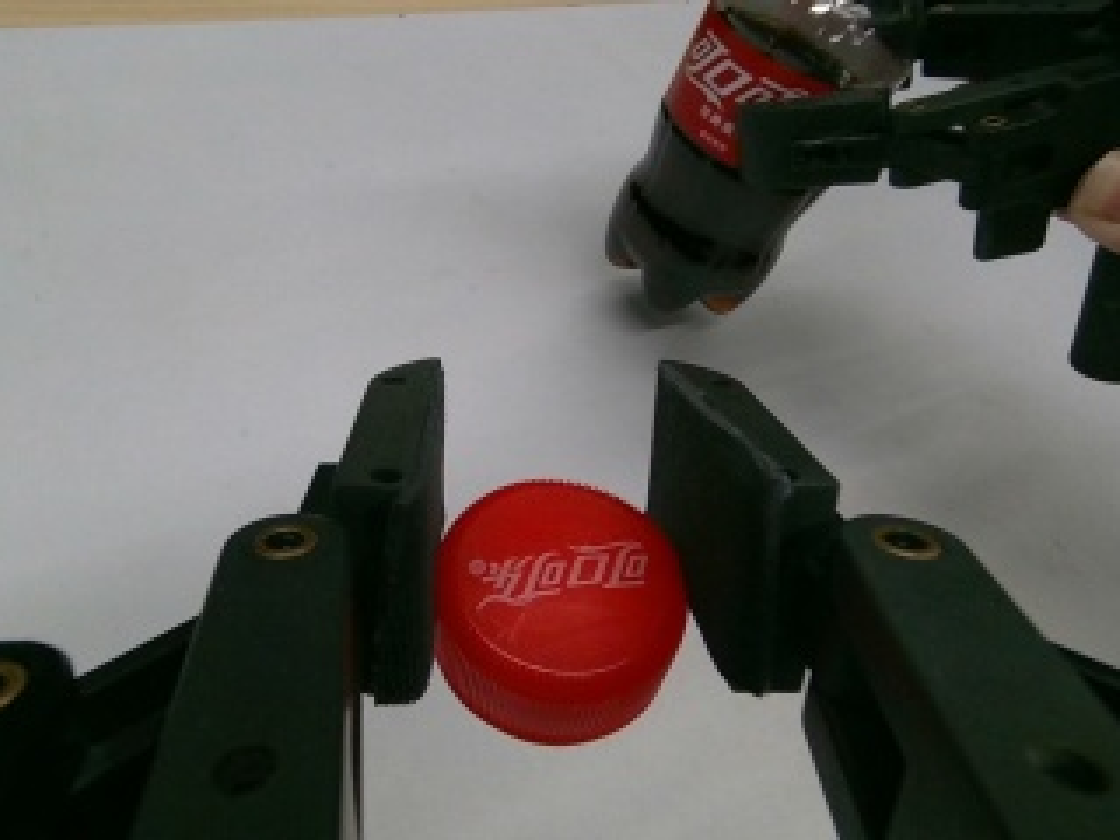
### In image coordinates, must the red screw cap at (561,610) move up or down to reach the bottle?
Up

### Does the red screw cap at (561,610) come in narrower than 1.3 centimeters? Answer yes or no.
No

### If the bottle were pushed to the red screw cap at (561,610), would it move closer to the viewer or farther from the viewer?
Closer

